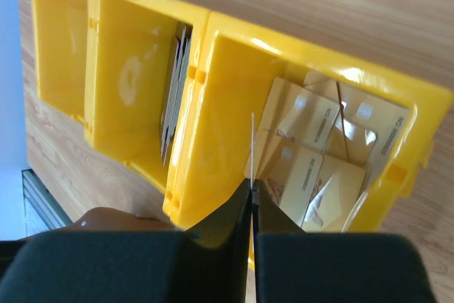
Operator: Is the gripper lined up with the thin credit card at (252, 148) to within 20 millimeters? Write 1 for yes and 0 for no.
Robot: 0
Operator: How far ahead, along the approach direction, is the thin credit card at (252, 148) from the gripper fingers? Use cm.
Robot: I'd say 5.9 centimeters.
